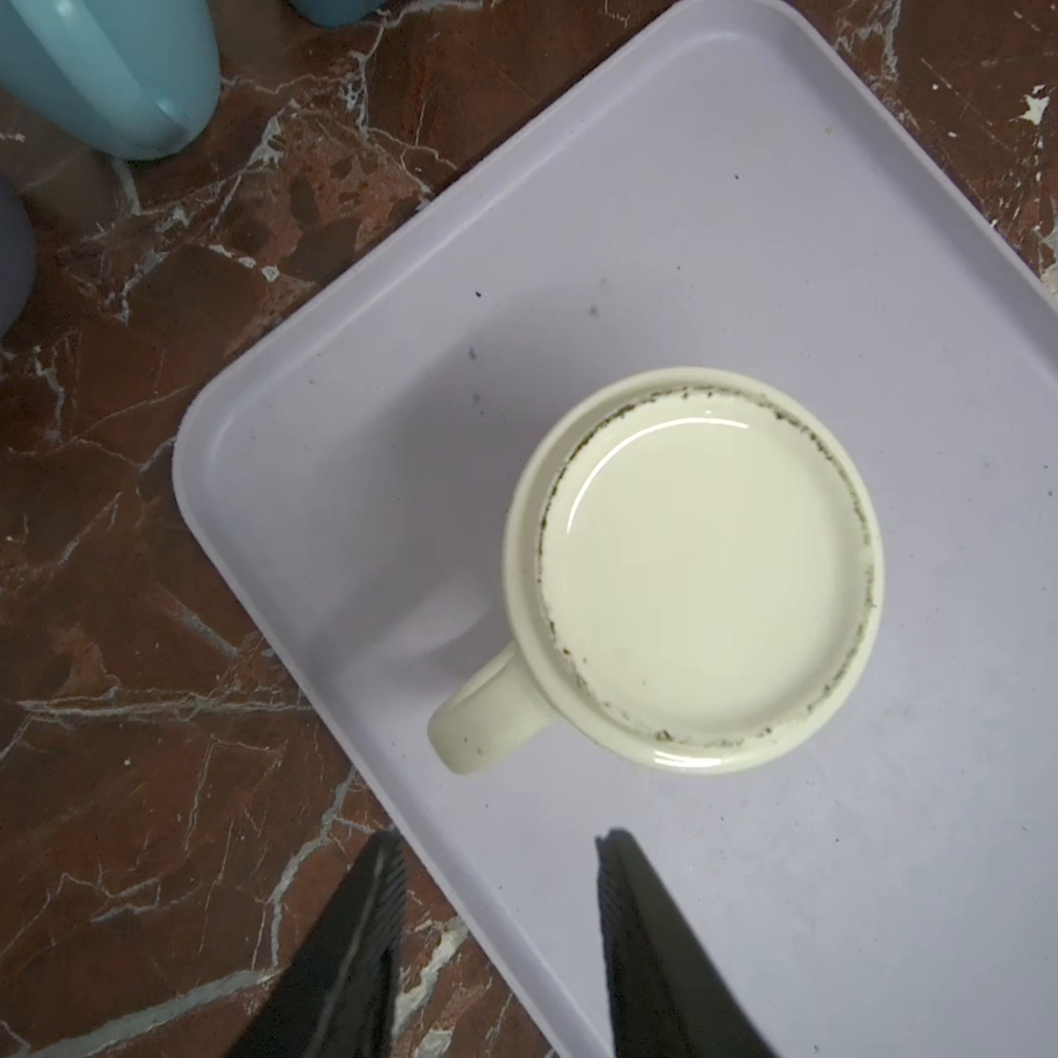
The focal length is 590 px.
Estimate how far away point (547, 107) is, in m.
0.223
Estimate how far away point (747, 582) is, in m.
0.124
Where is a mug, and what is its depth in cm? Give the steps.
Pixel: (691, 556)
Edge pixels: (624, 756), (762, 383)
Size in the image = √((762 − 624)² + (756 − 383)²) = 398 px
Actual size ≈ 7.8 cm
Depth = focal length × actual size / size in the image = 590 × 7.8 / 398 = 11.6 cm
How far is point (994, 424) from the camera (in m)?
0.208
